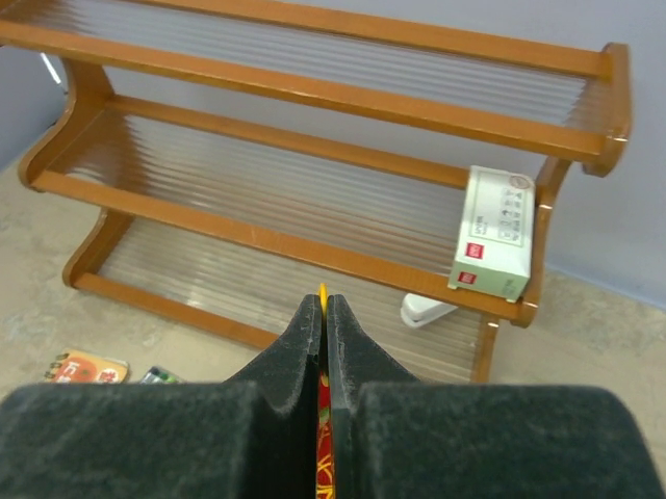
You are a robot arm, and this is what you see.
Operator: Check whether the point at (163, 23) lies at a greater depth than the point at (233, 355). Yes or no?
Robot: no
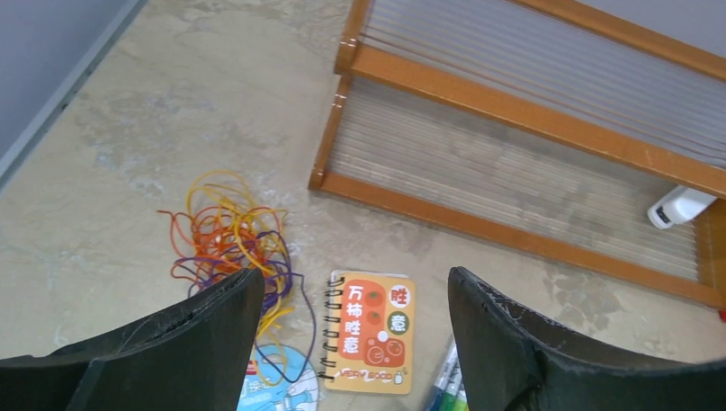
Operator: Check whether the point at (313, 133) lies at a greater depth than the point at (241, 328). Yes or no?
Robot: yes
